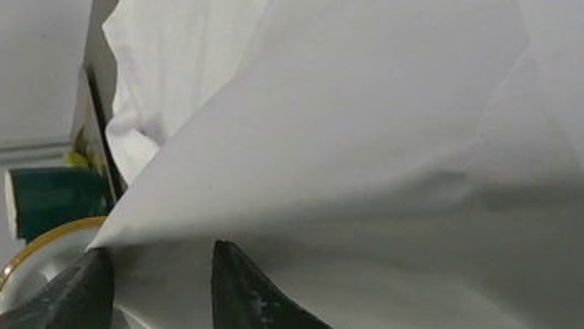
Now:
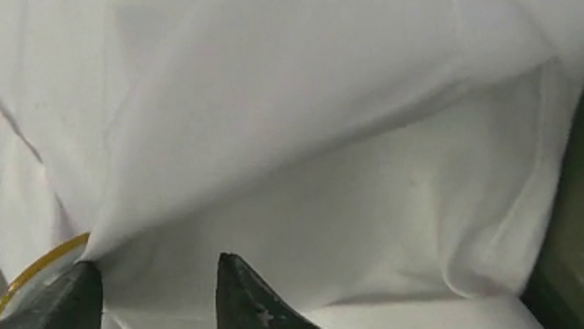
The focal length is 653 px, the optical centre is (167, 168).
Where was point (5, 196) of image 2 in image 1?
hidden
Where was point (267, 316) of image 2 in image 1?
on the gripper
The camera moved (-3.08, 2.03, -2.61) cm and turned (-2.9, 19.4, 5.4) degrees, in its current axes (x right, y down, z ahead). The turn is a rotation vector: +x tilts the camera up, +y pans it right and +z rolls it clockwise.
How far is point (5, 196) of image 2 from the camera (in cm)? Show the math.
Same point in image 1: hidden, so can't triangulate
Depth ≈ 50.2 cm
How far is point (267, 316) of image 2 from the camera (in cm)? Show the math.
Same point in image 1: it moves with the camera, so can't triangulate
Depth ≈ 10.2 cm
